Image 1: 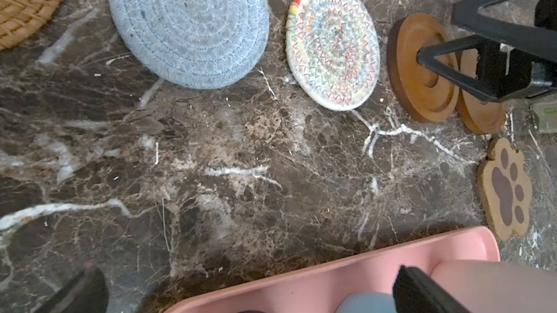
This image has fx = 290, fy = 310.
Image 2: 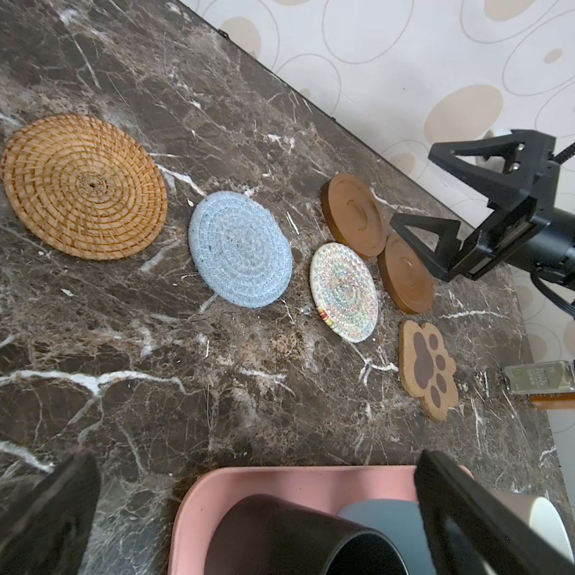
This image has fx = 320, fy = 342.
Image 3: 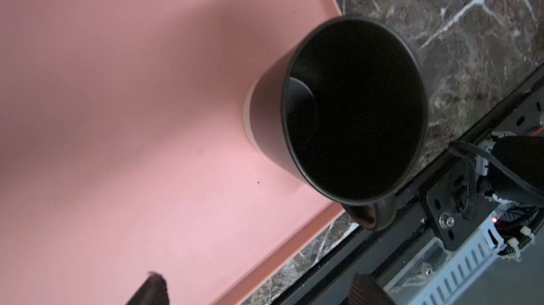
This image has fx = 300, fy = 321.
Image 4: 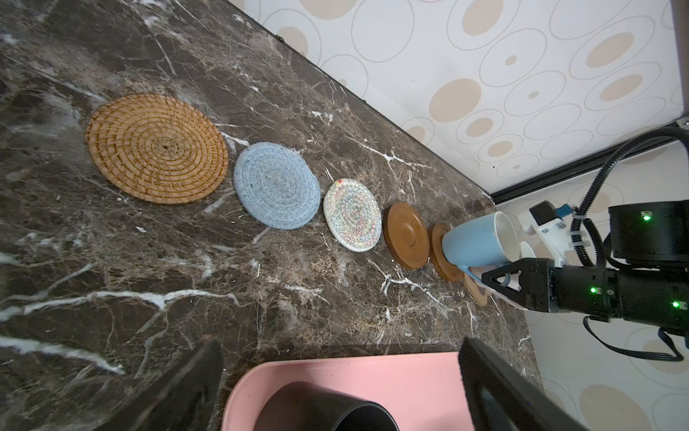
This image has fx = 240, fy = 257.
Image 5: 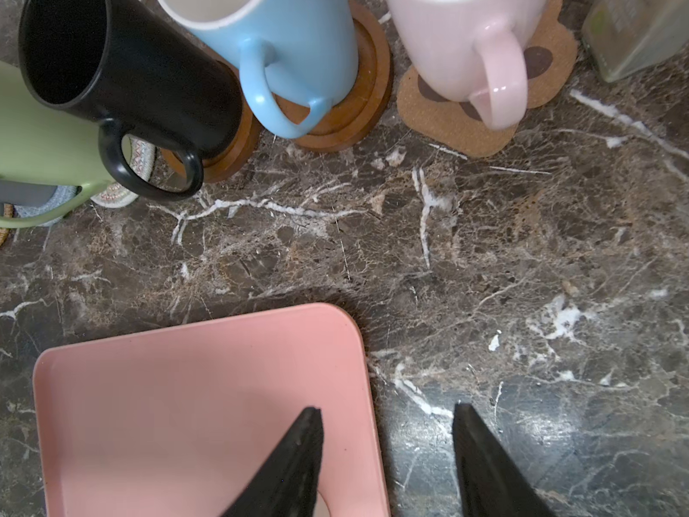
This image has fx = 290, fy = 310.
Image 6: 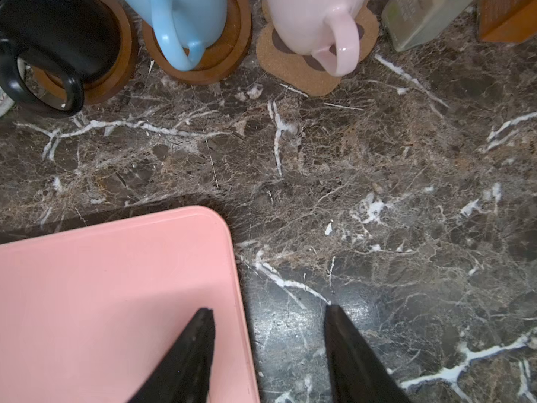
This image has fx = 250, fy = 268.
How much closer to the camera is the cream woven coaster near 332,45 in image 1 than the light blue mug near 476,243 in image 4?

15.6 centimetres.

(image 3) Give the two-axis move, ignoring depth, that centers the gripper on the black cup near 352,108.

Right 6.9 centimetres, up 0.4 centimetres.

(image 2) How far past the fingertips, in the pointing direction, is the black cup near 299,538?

Roughly 3.5 centimetres.

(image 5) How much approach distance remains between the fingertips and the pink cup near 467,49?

Roughly 9.2 centimetres.

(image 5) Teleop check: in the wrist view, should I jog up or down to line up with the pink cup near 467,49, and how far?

Up 10.7 centimetres.

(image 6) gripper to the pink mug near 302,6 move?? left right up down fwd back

Right 2.3 centimetres, up 10.6 centimetres, forward 12.2 centimetres.

